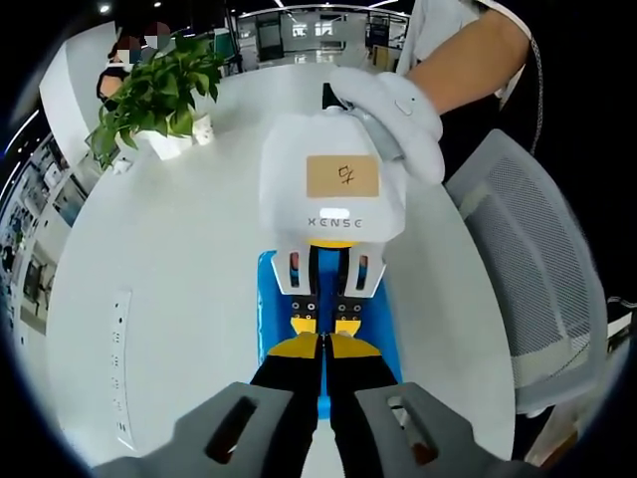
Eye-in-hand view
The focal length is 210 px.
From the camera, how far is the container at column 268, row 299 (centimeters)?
18.7
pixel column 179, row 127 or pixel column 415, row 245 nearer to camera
pixel column 415, row 245
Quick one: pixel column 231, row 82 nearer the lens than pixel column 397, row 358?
no
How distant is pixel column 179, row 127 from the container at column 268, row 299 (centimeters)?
44.1
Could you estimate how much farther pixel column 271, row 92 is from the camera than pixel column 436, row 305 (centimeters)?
45.2
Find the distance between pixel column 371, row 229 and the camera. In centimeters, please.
7.4
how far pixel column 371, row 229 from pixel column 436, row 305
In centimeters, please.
21.4
